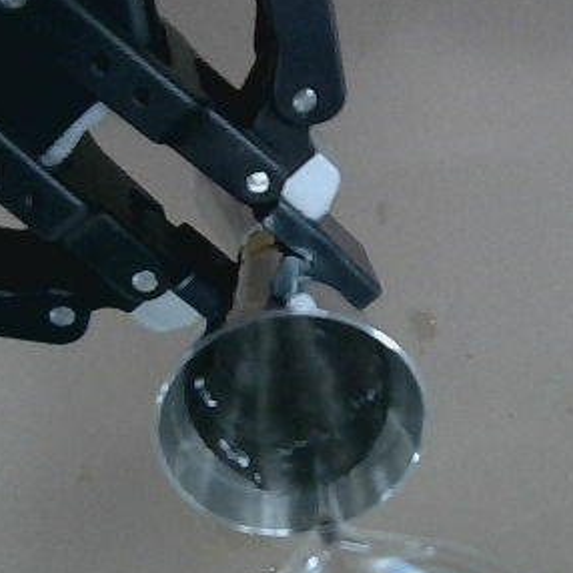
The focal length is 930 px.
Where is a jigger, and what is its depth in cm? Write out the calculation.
Location: (295, 421)
Opposite edges: (177, 485), (406, 357)
Span in pixels = √((406 − 177)² + (485 − 357)²) = 262 px
Physical span ≈ 4.7 cm
Depth = focal length × physical span ÷ span in pixels = 930 × 4.7 ÷ 262 = 16.7 cm
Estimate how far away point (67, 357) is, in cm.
38.1
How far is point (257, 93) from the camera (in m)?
0.177
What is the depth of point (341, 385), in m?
0.170
